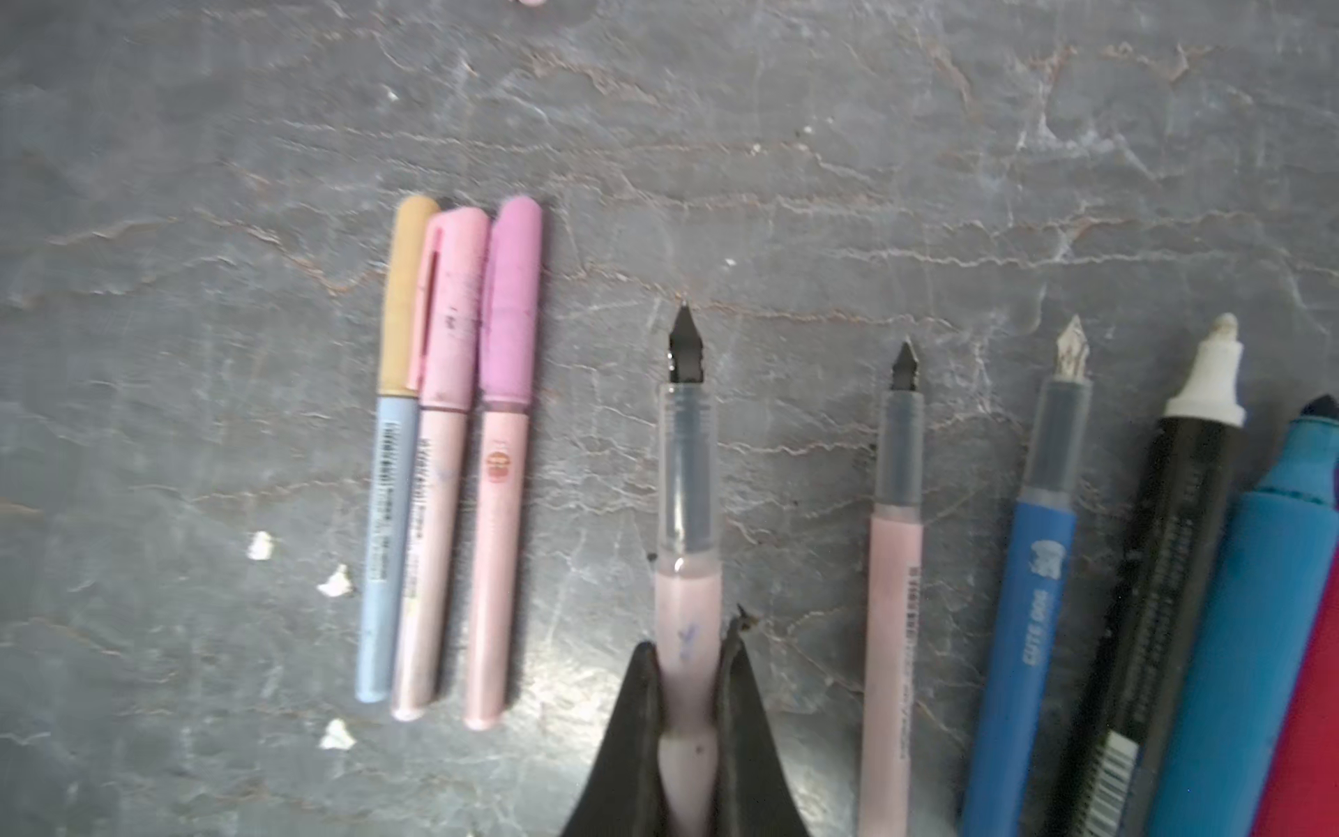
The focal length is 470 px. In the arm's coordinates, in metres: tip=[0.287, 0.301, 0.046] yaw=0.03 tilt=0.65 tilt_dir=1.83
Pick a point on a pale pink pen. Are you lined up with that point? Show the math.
Pale pink pen: at (895, 524)
Where the gripper would land if lowered straight down: (683, 676)
Gap right in the picture ≈ 0.048 m
Gap up in the picture ≈ 0.028 m
Picture right, in the arm's axes = (cos(yaw), sin(yaw)) = (cos(0.03), sin(0.03)) = (1.000, 0.030)
Picture up, in the arm's axes = (-sin(yaw), cos(yaw)) = (-0.030, 1.000)
Move = gap right × picture right + gap up × picture up = 0.048 × (1.000, 0.030) + 0.028 × (-0.030, 1.000) = (0.047, 0.029) m
Goal = tip + move = (0.287, 0.301) + (0.047, 0.029) = (0.334, 0.330) m
Distance to move = √(0.047² + 0.029²) = 0.055 m
Lined up (within 0.02 m)? 0.055 ≥ 0.02, so no
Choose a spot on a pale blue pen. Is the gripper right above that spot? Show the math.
Pale blue pen: at (397, 399)
Where the gripper would land if lowered straight down: (683, 676)
Gap right in the picture ≈ -0.091 m
Gap up in the picture ≈ 0.059 m
Picture right, in the arm's axes = (cos(yaw), sin(yaw)) = (cos(0.03), sin(0.03)) = (1.000, 0.030)
Picture up, in the arm's axes = (-sin(yaw), cos(yaw)) = (-0.030, 1.000)
Move = gap right × picture right + gap up × picture up = -0.091 × (1.000, 0.030) + 0.059 × (-0.030, 1.000) = (-0.093, 0.056) m
Goal = tip + move = (0.287, 0.301) + (-0.093, 0.056) = (0.194, 0.357) m
Distance to move = √((-0.093)² + 0.056²) = 0.109 m
Lined up (within 0.02 m)? 0.109 ≥ 0.02, so no
